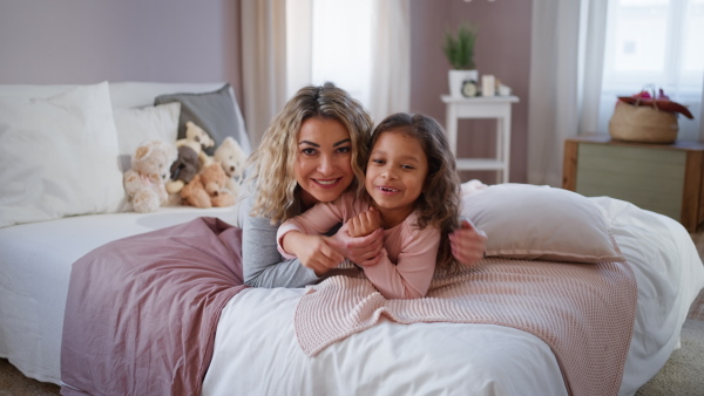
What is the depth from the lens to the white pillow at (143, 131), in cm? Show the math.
Opposite edges: (113, 115), (180, 115)
Actual size across the line of sight ≈ 23.8 cm
Apparent size = 180 - 113 = 67 px
Focal length ≈ 720 px
Depth = focal length · actual size / apparent size = 720 · 23.8 / 67 = 255.8 cm
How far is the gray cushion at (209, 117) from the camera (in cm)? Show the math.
Opposite edges: (154, 104), (238, 104)
Actual size across the line of sight ≈ 33.0 cm
Apparent size = 238 - 154 = 84 px
Depth = focal length · actual size / apparent size = 720 · 33.0 / 84 = 282.9 cm
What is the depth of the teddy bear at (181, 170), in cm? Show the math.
Opposite edges: (193, 142), (175, 194)
Actual size across the line of sight ≈ 20.0 cm
Apparent size = √((193 - 175)² + (194 - 142)²) = 55 px
Depth = focal length · actual size / apparent size = 720 · 20.0 / 55 = 261.8 cm
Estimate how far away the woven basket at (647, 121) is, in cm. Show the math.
Opposite edges: (610, 118), (677, 134)
Actual size across the line of sight ≈ 35.5 cm
Apparent size = √((677 - 610)² + (134 - 118)²) = 69 px
Depth = focal length · actual size / apparent size = 720 · 35.5 / 69 = 370.4 cm
